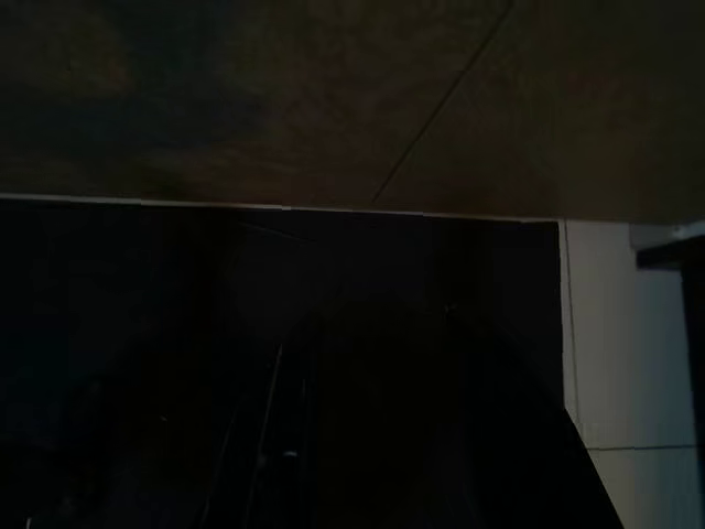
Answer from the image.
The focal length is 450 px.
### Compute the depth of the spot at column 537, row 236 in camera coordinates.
Roughly 82.0 centimetres

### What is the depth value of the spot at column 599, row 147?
Roughly 44.8 centimetres

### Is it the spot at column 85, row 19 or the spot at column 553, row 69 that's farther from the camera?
The spot at column 553, row 69

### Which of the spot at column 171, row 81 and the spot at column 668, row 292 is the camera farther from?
The spot at column 668, row 292

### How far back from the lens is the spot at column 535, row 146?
Roughly 44.7 centimetres

